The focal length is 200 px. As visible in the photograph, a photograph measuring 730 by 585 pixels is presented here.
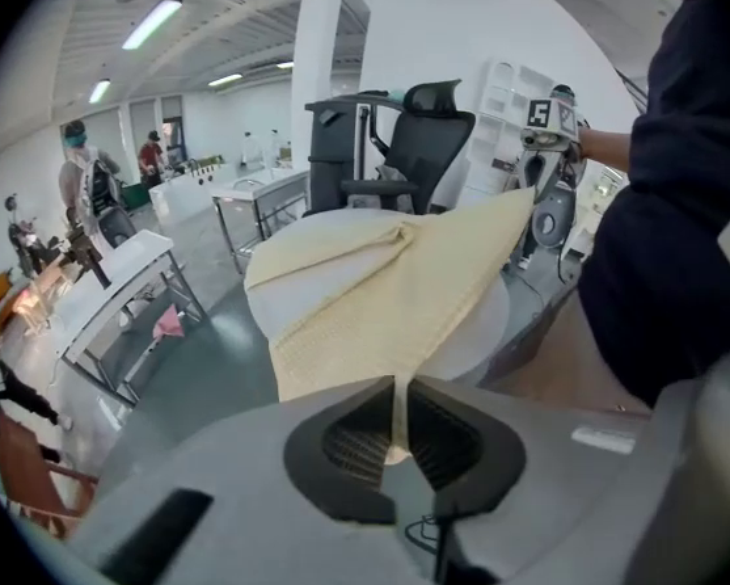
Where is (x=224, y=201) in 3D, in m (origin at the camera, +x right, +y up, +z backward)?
(-1.054, 0.649, -1.250)

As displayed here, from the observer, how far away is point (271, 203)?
1339 mm

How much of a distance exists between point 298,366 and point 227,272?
6.540 feet

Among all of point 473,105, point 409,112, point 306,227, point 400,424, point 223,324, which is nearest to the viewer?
point 400,424

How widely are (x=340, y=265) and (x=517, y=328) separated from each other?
58.10 inches

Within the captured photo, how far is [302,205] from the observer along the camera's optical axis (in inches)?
71.32

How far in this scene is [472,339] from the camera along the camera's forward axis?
0.841 ft

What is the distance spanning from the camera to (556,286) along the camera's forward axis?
1.510 metres

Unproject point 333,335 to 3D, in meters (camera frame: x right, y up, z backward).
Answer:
(-0.040, -0.054, -0.251)

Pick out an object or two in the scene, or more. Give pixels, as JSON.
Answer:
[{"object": "fabric", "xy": [384, 302]}]

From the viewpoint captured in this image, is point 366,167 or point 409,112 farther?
point 366,167

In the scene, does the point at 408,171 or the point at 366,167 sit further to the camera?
the point at 366,167

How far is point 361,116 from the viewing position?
2.847 feet

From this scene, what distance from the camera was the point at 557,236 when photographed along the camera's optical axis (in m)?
0.970

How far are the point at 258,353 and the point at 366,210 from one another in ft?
2.783

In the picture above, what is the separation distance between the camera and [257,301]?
0.910ft

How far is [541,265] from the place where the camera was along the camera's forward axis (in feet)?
5.723

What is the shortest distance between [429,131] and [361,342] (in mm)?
944
